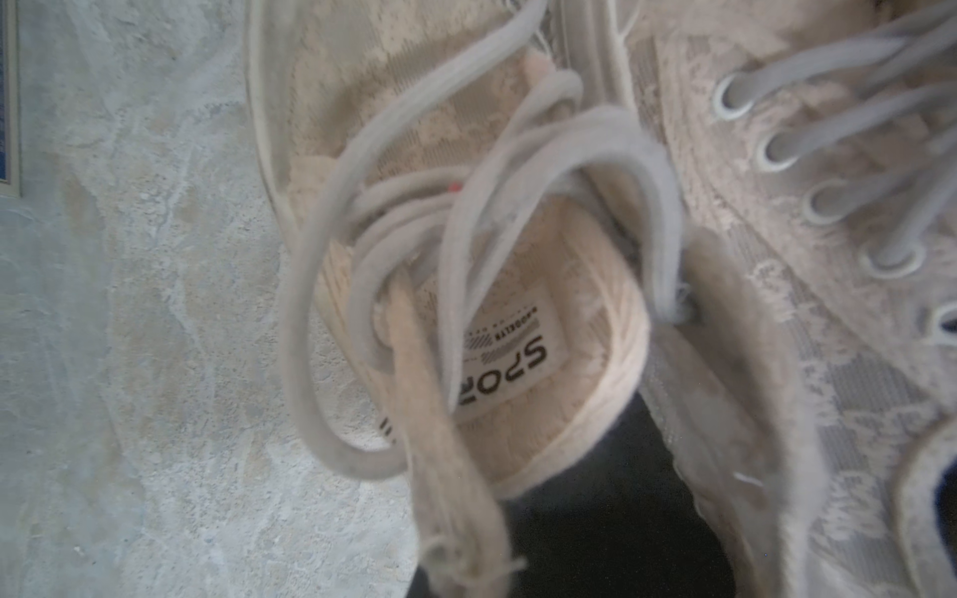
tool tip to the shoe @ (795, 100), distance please 13.8 cm
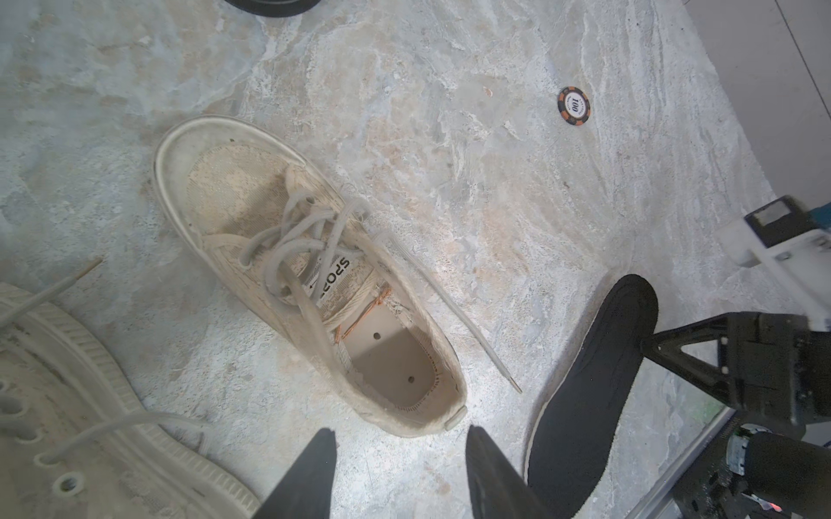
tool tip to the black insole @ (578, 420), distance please 24.4 cm
